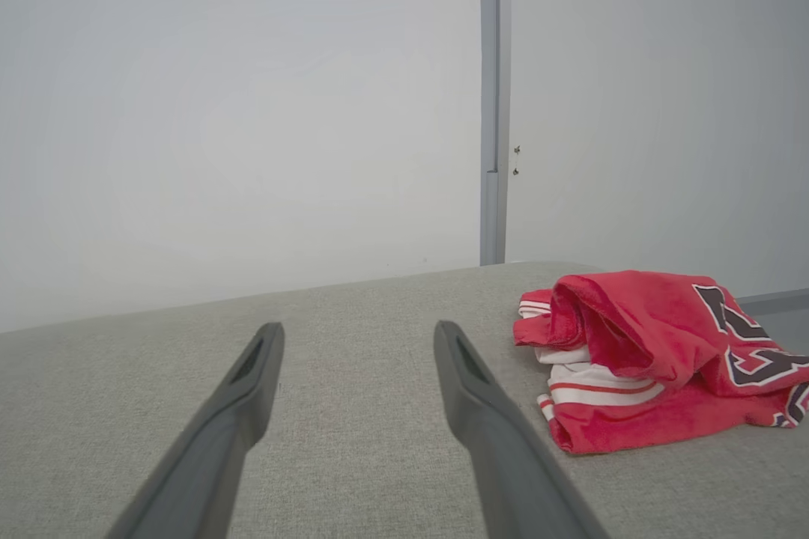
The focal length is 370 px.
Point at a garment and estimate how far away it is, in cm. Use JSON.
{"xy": [643, 352], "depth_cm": 22.1}
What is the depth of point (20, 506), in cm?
24.6
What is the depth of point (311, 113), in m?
0.589
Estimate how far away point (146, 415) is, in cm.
30.8
